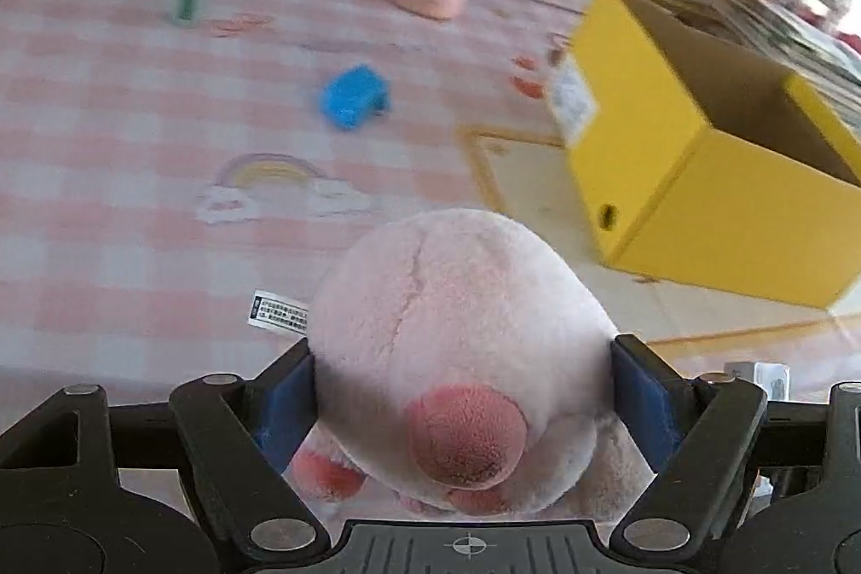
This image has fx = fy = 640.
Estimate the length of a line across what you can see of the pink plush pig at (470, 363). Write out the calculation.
Actual span ≈ 6.2 cm
Edges: (308, 345), (612, 380)
Apparent span = √((612 − 308)² + (380 − 345)²) = 306 px
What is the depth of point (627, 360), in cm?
12.2
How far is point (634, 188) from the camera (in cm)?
39.7
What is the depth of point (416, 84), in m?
0.492
